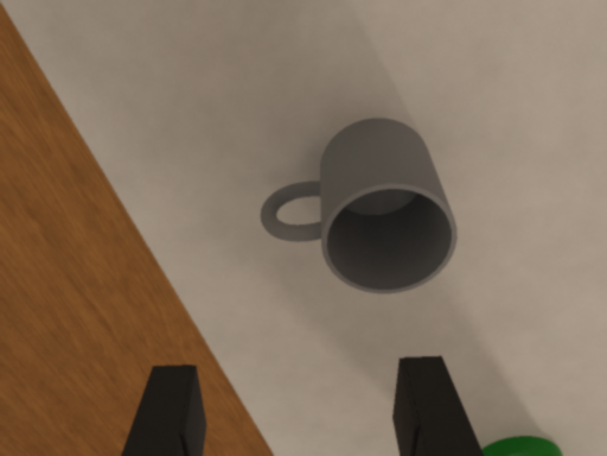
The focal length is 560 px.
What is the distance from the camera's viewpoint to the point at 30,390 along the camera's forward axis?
1.450m

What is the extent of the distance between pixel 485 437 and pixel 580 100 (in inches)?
13.30

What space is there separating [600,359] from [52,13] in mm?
483

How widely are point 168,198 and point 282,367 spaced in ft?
0.610

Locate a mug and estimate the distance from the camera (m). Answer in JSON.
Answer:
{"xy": [379, 221], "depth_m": 0.380}

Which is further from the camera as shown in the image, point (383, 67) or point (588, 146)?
point (588, 146)

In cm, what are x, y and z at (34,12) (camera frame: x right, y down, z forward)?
(-15.4, -12.3, 31.8)

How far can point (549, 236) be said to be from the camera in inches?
15.76

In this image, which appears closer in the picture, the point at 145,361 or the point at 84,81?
the point at 84,81

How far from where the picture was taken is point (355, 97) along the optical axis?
1.128 feet

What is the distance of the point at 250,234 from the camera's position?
1.322 ft

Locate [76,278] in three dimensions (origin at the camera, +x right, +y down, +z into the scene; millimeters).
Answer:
(-504, 112, 1235)

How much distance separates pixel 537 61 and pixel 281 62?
152mm

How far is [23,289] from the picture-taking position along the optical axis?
1254 mm

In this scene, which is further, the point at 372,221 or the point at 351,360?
the point at 351,360

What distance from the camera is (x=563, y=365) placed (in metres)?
0.475

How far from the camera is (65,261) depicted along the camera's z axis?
1.209m

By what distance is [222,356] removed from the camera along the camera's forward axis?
0.475 meters
